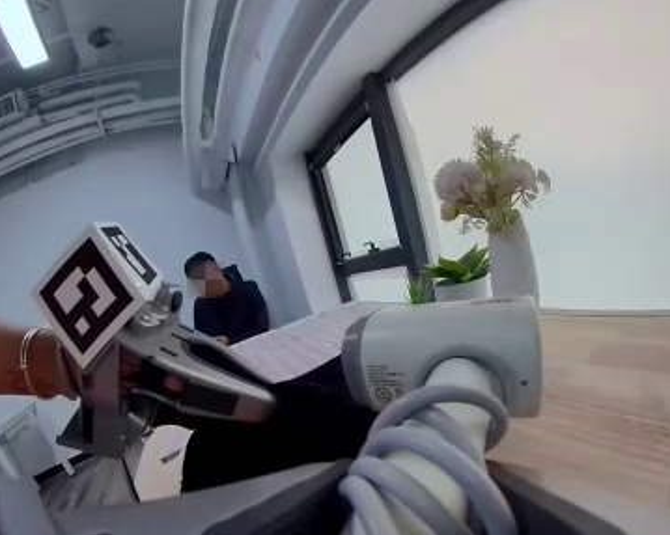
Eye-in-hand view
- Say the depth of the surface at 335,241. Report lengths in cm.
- 215.6 centimeters.
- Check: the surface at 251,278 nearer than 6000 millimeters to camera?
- yes
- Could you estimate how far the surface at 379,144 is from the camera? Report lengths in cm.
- 135.9 centimeters.
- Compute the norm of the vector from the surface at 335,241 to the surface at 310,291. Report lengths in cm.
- Straight line: 41.0 centimeters.
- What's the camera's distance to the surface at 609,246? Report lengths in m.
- Approximately 0.593 meters.
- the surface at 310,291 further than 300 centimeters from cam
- no
